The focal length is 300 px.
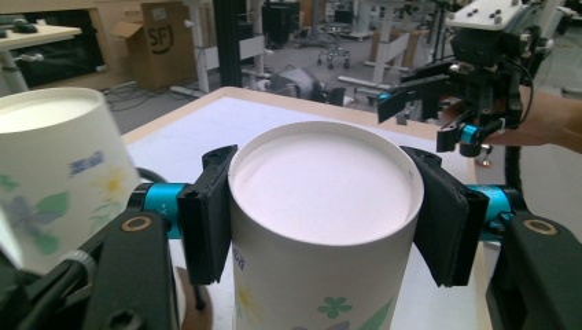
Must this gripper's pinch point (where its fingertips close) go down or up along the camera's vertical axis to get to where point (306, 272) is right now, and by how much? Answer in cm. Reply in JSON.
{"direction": "down", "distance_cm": 1.9}

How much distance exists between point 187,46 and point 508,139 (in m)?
2.642

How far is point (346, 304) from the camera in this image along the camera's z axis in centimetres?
7.9

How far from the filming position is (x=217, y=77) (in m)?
2.699

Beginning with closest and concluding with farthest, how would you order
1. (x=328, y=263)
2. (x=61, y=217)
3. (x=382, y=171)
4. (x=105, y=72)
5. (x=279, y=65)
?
(x=328, y=263), (x=382, y=171), (x=61, y=217), (x=105, y=72), (x=279, y=65)

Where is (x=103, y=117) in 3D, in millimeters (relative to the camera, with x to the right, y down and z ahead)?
(-90, -23, 142)

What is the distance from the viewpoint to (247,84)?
242.5 centimetres

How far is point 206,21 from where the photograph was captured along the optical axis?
214.3 centimetres

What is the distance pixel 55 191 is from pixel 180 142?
0.377 meters

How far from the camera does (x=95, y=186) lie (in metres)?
0.140

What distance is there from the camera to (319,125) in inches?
4.28

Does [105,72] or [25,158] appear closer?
[25,158]

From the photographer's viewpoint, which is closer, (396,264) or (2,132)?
(396,264)

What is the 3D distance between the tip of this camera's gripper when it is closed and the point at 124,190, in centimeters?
10.6

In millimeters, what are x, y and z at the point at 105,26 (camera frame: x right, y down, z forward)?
(-1479, -1095, 2348)

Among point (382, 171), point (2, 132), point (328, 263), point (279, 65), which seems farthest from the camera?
point (279, 65)

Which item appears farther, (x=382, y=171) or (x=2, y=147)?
(x=2, y=147)

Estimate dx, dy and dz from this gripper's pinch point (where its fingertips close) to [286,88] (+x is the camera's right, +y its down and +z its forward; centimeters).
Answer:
(-4.3, -51.6, 188.5)

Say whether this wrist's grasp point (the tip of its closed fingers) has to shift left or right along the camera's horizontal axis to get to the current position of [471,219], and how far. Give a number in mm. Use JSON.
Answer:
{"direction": "right", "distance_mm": 35}

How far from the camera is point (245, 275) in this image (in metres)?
0.088

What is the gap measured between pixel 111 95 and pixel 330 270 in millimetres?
2785

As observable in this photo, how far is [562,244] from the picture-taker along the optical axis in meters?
0.060

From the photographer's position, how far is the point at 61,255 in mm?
143

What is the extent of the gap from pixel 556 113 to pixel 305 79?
6.023 feet

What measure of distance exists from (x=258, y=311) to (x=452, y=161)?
46.9cm

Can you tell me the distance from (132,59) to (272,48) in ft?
6.533

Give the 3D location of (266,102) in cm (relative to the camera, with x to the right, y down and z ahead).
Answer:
(-5.6, -14.4, 69.1)
